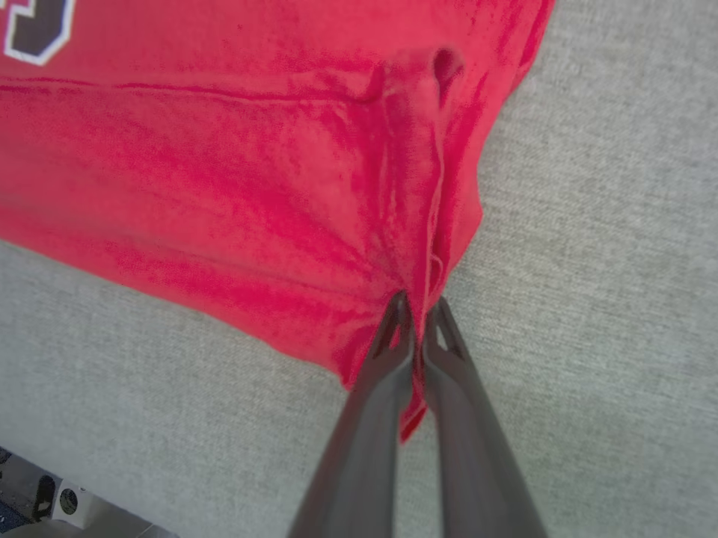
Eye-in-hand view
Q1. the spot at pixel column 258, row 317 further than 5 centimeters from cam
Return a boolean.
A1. True

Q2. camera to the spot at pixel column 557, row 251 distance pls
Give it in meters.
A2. Roughly 0.100 meters.

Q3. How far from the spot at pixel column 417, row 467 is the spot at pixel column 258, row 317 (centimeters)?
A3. Roughly 7.0 centimeters.

